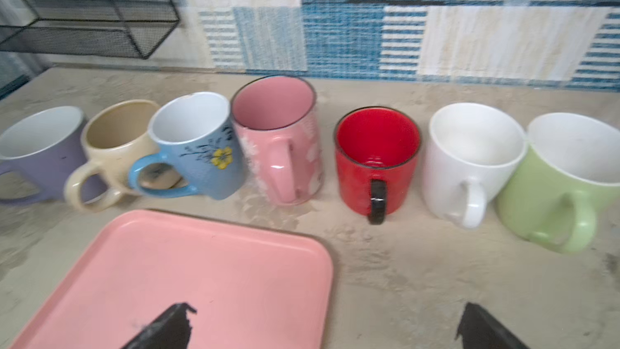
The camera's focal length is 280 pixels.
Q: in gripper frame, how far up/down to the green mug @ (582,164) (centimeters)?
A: down by 3.2
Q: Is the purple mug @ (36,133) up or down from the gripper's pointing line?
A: down
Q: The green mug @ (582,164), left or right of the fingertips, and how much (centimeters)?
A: right by 24.9
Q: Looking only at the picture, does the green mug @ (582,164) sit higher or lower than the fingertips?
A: higher
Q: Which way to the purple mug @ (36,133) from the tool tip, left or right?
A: left
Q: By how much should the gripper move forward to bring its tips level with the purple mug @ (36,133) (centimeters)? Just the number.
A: 27.0
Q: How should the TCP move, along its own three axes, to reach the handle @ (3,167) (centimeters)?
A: left by 34.8 / down by 5.2 / forward by 21.3
